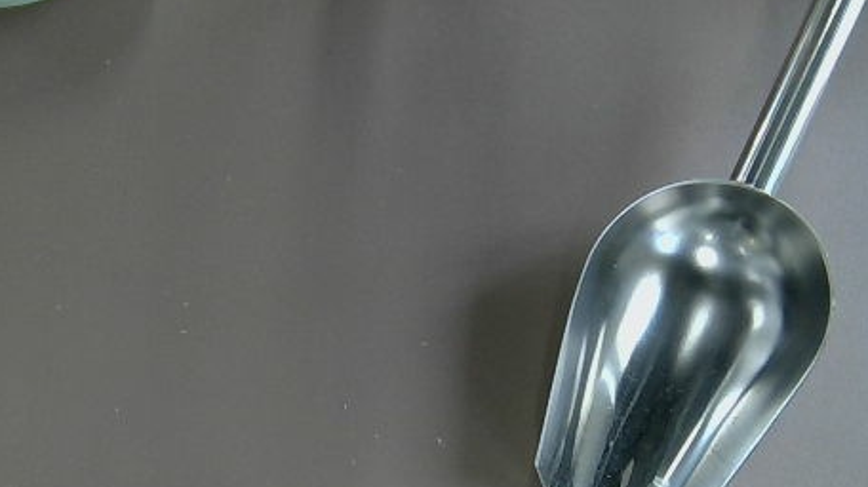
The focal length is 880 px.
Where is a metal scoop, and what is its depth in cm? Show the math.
Position in the image: (699, 311)
Edge pixels: (649, 194), (829, 314)
Span in the image = sqrt((829 - 649)^2 + (314 - 194)^2) = 216 px
True span ≈ 8.3 cm
Distance from the camera = focal length * true span / span in the image = 880 * 8.3 / 216 = 33.8 cm
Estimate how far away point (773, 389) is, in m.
0.347
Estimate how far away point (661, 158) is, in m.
0.386
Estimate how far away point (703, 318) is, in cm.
36.0
